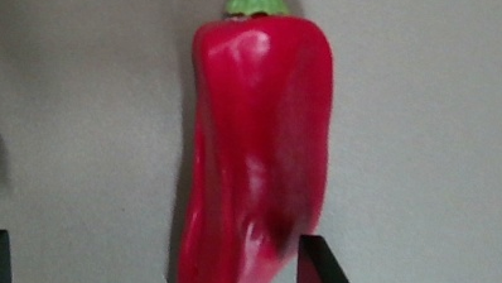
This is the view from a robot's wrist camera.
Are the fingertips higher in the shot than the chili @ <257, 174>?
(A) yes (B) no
B
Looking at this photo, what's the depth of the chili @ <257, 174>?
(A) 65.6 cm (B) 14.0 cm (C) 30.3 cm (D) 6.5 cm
B
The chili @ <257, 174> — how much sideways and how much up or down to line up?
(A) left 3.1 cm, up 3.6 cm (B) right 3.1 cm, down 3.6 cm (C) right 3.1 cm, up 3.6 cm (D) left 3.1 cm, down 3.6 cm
C
